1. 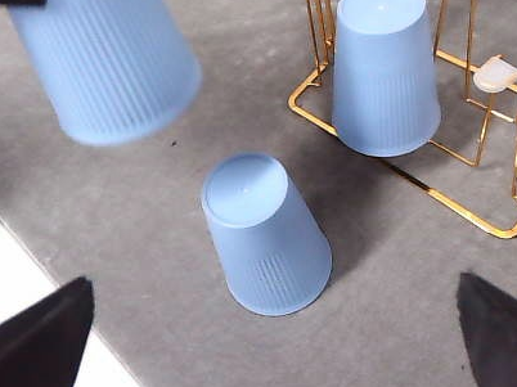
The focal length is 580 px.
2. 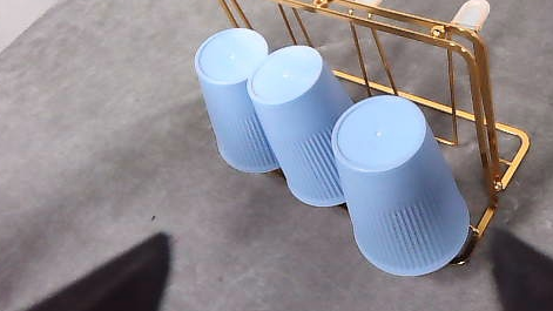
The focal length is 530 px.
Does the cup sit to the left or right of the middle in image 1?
left
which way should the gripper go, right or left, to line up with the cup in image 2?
right
